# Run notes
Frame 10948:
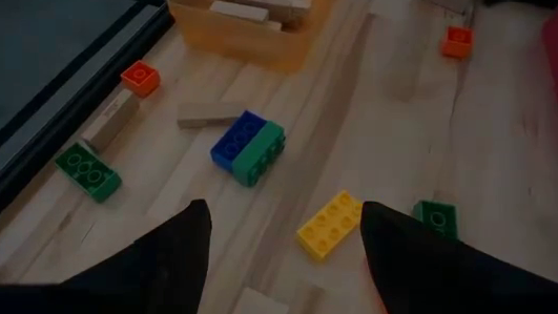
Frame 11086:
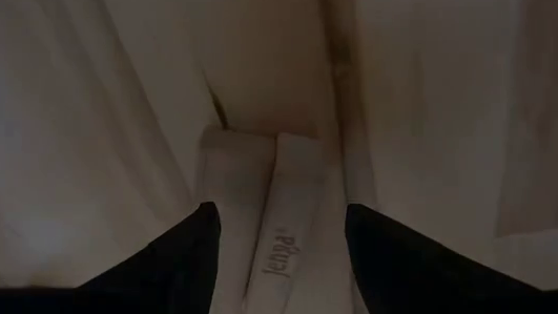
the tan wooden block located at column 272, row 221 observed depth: 4.9 inches.
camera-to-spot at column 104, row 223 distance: 5.5 inches.
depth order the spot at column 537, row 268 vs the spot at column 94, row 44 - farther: The spot at column 537, row 268.
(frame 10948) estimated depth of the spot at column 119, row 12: 71.0 inches.
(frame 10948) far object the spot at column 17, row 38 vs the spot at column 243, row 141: The spot at column 17, row 38.
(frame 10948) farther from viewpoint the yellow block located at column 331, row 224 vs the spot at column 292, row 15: The spot at column 292, row 15.
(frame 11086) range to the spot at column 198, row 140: 4.7 inches.
